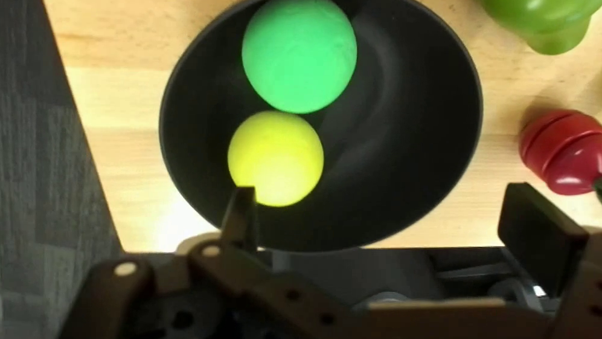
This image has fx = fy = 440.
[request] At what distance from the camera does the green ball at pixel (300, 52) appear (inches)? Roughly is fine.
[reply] About 8 inches
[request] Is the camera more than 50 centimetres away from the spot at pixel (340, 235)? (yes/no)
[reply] No
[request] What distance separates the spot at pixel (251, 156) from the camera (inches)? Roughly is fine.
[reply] About 10 inches
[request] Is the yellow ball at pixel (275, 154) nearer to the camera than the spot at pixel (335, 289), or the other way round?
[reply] The yellow ball at pixel (275, 154)
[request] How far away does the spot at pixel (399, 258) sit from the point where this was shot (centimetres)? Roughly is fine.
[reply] About 136 centimetres
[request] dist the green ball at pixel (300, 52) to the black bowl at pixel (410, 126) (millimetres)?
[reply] About 103 millimetres
